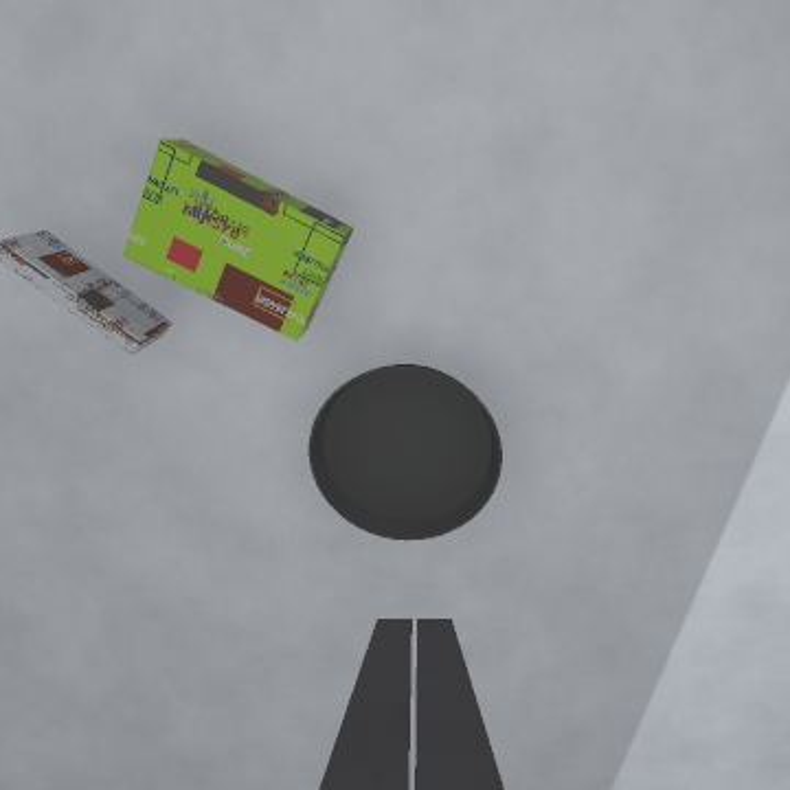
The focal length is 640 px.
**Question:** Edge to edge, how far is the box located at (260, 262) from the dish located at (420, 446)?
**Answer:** about 0.04 metres

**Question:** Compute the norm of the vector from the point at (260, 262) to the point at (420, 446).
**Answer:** about 0.15 metres

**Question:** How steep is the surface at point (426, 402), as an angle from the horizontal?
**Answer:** about 0 degrees

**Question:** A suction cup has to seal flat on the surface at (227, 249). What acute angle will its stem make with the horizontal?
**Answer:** about 90 degrees

